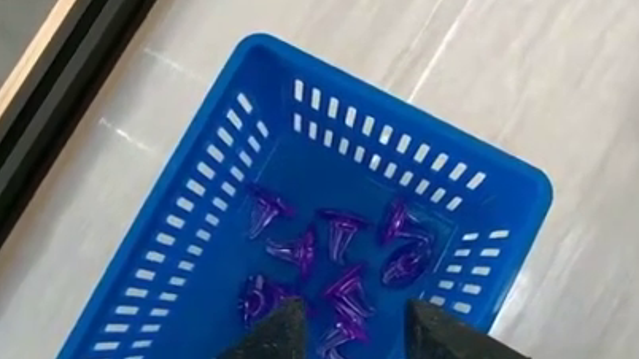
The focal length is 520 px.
How far ahead of your fingertips is the blue basket seen at x=180, y=242, counting only the way the gripper faces? A rough figure will do. Say it as you would aloud.
Eighty-one millimetres
The blue basket seen at x=180, y=242 - right of the hand or not?
No
